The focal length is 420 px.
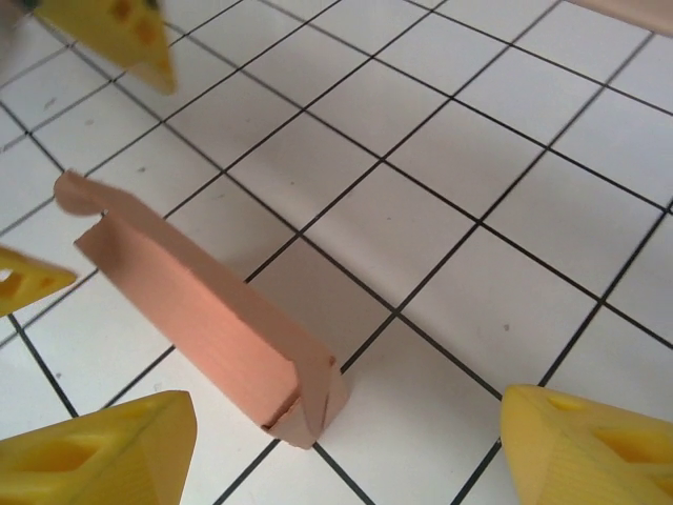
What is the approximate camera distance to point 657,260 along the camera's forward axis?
0.295 m

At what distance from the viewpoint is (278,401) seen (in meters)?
0.171

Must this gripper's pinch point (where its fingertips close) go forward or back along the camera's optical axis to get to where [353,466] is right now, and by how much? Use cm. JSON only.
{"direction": "forward", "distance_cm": 15.5}

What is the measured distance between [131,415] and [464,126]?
0.364m

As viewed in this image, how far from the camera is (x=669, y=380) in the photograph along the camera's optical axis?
10.09 inches

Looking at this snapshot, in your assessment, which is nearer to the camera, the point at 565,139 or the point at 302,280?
the point at 302,280

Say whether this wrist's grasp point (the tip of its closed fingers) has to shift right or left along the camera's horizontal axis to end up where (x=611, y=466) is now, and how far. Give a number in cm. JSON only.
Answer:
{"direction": "right", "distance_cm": 3.7}

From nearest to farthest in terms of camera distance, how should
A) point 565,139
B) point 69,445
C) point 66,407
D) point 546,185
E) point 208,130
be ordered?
1. point 69,445
2. point 66,407
3. point 546,185
4. point 565,139
5. point 208,130

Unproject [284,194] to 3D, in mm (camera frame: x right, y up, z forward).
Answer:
(-44, 53, 353)

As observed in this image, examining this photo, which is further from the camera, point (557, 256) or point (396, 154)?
point (396, 154)

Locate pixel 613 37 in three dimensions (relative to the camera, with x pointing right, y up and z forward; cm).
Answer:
(27.8, 22.0, 41.3)

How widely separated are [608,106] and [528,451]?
1.296ft

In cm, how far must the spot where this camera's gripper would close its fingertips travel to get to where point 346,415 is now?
18.2

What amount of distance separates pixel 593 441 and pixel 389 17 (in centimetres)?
49.5

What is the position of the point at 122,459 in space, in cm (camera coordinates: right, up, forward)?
(-3.4, -3.2, 6.6)

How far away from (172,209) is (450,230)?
23.2 cm

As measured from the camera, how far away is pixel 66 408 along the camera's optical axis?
0.279m

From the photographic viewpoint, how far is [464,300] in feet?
0.963

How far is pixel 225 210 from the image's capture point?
0.350 meters

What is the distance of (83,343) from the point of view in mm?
301

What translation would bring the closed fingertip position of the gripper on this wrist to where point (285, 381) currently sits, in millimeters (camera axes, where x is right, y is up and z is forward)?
(-23, -18, 80)

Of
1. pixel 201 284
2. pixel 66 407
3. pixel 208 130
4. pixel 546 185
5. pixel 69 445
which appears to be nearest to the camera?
pixel 69 445

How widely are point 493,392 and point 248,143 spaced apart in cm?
29.1

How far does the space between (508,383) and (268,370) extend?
167mm

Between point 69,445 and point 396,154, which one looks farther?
point 396,154

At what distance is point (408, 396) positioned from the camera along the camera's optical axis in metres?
0.266

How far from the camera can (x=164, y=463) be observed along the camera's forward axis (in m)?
0.080
